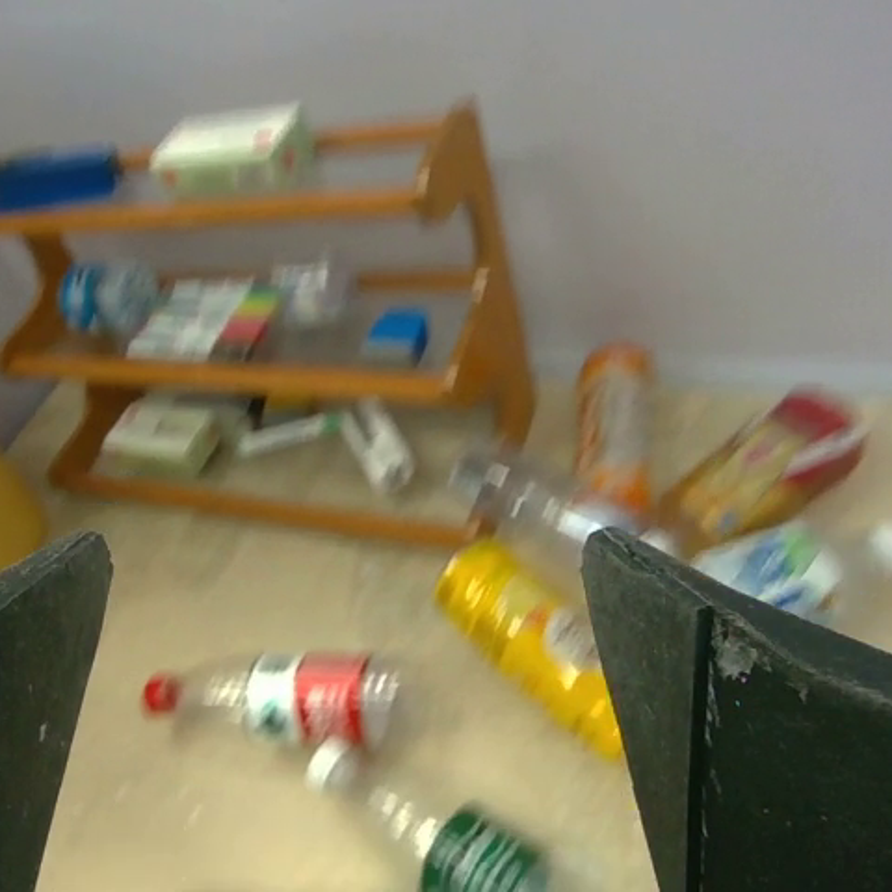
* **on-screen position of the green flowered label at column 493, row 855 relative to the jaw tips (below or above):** below
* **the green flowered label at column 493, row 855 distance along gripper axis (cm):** 2.8
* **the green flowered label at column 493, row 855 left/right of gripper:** right
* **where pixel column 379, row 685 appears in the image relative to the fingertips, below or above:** below
